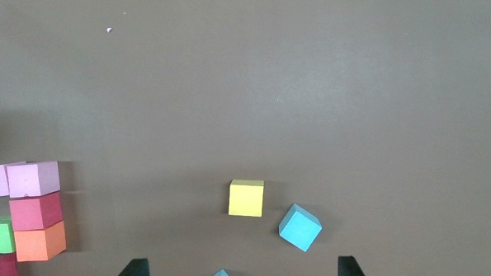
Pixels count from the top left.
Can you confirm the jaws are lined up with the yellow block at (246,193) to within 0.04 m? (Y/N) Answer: N
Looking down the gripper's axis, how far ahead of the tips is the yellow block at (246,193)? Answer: approx. 43.2 cm
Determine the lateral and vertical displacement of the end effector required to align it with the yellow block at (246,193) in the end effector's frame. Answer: 2.2 cm left and 8.2 cm down
